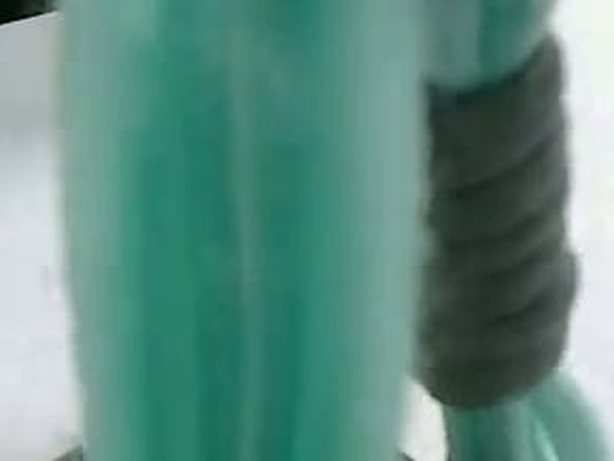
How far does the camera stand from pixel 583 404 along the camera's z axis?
0.294 m

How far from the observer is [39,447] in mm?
277

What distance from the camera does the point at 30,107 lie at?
1.337 feet

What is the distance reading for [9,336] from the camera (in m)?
0.311

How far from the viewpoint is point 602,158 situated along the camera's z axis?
1.246 feet

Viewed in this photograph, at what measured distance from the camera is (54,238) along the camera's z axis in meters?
0.346

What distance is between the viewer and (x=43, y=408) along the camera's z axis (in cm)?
28.8
